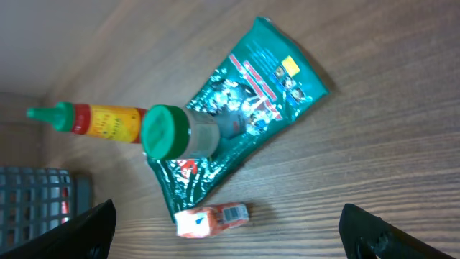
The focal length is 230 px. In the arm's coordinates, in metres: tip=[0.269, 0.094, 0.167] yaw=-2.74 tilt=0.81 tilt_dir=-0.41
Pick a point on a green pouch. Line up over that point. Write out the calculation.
Green pouch: at (264, 86)
Going straight down, the gripper lands at: (330, 181)
Gap right in the image ≈ -0.065 m
Gap up in the image ≈ 0.108 m
Image right, in the arm's axes = (cos(yaw), sin(yaw)) = (cos(-2.74), sin(-2.74)) = (-0.920, -0.391)
Image up, in the arm's axes = (-sin(yaw), cos(yaw)) = (0.391, -0.920)
Move = gap right × image right + gap up × image up = -0.065 × (-0.920, -0.391) + 0.108 × (0.391, -0.920) = (0.102, -0.074) m
New position = tip + move = (0.269, 0.094) + (0.102, -0.074) = (0.371, 0.020) m
Length of the move = √(0.102² + (-0.074)²) = 0.126 m
Lined up before moving (within 0.02 m)? 0.126 ≥ 0.02, so no
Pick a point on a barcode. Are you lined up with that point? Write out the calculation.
Barcode: at (232, 211)
Going straight down, the gripper lands at: (330, 181)
Gap right in the image ≈ -0.102 m
Gap up in the image ≈ -0.038 m
Image right, in the arm's axes = (cos(yaw), sin(yaw)) = (cos(-2.74), sin(-2.74)) = (-0.920, -0.391)
Image up, in the arm's axes = (-sin(yaw), cos(yaw)) = (0.391, -0.920)
Move = gap right × image right + gap up × image up = -0.102 × (-0.920, -0.391) + (-0.038) × (0.391, -0.920) = (0.079, 0.075) m
New position = tip + move = (0.269, 0.094) + (0.079, 0.075) = (0.348, 0.169) m
Length of the move = √(0.079² + 0.075²) = 0.109 m
Lined up (within 0.02 m)? 0.109 ≥ 0.02, so no
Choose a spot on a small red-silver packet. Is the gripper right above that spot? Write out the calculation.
Small red-silver packet: at (203, 221)
Going straight down, the gripper lands at: (330, 181)
Gap right in the image ≈ -0.112 m
Gap up in the image ≈ -0.043 m
Image right, in the arm's axes = (cos(yaw), sin(yaw)) = (cos(-2.74), sin(-2.74)) = (-0.920, -0.391)
Image up, in the arm's axes = (-sin(yaw), cos(yaw)) = (0.391, -0.920)
Move = gap right × image right + gap up × image up = -0.112 × (-0.920, -0.391) + (-0.043) × (0.391, -0.920) = (0.086, 0.083) m
New position = tip + move = (0.269, 0.094) + (0.086, 0.083) = (0.355, 0.177) m
Length of the move = √(0.086² + 0.083²) = 0.120 m
Lined up (within 0.02 m)? 0.120 ≥ 0.02, so no
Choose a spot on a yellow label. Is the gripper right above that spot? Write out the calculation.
Yellow label: at (116, 121)
Going straight down, the gripper lands at: (330, 181)
Gap right in the image ≈ -0.276 m
Gap up in the image ≈ 0.077 m
Image right, in the arm's axes = (cos(yaw), sin(yaw)) = (cos(-2.74), sin(-2.74)) = (-0.920, -0.391)
Image up, in the arm's axes = (-sin(yaw), cos(yaw)) = (0.391, -0.920)
Move = gap right × image right + gap up × image up = -0.276 × (-0.920, -0.391) + 0.077 × (0.391, -0.920) = (0.284, 0.037) m
New position = tip + move = (0.269, 0.094) + (0.284, 0.037) = (0.553, 0.131) m
Length of the move = √(0.284² + 0.037²) = 0.286 m
Lined up (within 0.02 m)? 0.286 ≥ 0.02, so no
